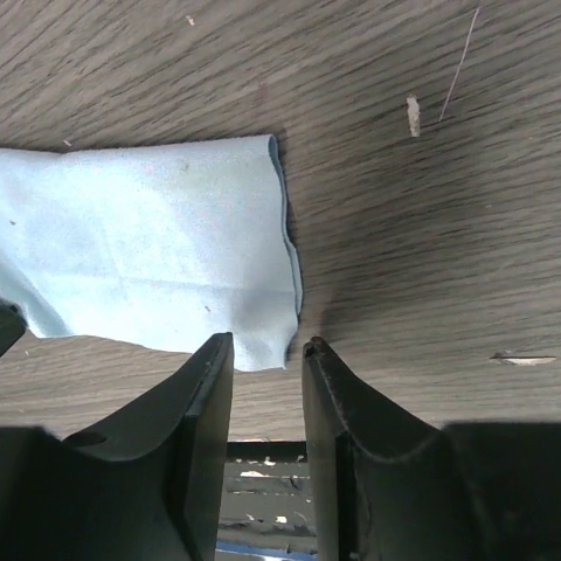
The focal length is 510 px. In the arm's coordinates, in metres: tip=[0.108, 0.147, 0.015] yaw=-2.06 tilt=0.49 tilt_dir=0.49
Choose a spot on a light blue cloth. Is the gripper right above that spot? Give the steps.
Light blue cloth: pixel (126, 240)
Going straight down, the gripper lands at: (272, 335)
Offset right in the picture ≈ -0.048 m
Offset up in the picture ≈ 0.023 m
Picture right, in the arm's axes = (cos(yaw), sin(yaw)) = (cos(-2.06), sin(-2.06)) = (-0.470, -0.883)
Picture up, in the arm's axes = (-sin(yaw), cos(yaw)) = (0.883, -0.470)
Move = offset right × picture right + offset up × picture up = -0.048 × (-0.470, -0.883) + 0.023 × (0.883, -0.470) = (0.043, 0.032) m
Target = tip + move = (0.108, 0.147) + (0.043, 0.032) = (0.151, 0.179) m
Length of the move = √(0.043² + 0.032²) = 0.054 m
Lined up (within 0.02 m)? 0.054 ≥ 0.02, so no
